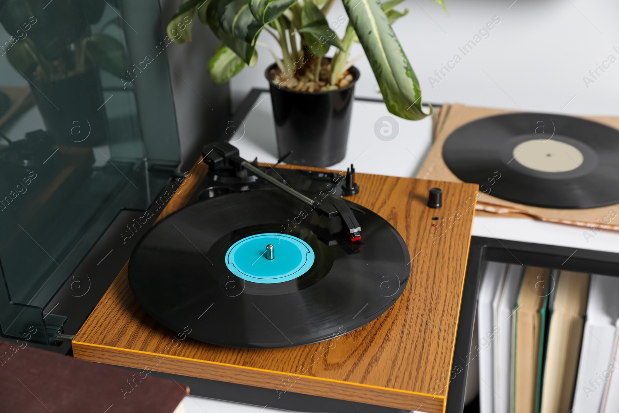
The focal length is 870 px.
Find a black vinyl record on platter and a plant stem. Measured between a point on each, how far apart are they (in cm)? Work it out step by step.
Black vinyl record on platter: at (262, 288), depth ≈ 86.4 cm
Plant stem: at (342, 54), depth ≈ 115.0 cm
Gap in the image plane ≈ 29.5 cm
Depth gap = 115.0 − 86.4 = 28.6 cm
Distance = √(gap in the image plane² + depth gap²) = √(29.5² + 28.6²) = 41.1 cm
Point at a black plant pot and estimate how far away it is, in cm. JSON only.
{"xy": [312, 122], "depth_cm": 116.0}
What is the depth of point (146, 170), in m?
1.090
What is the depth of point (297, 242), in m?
0.924
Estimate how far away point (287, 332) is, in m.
0.816
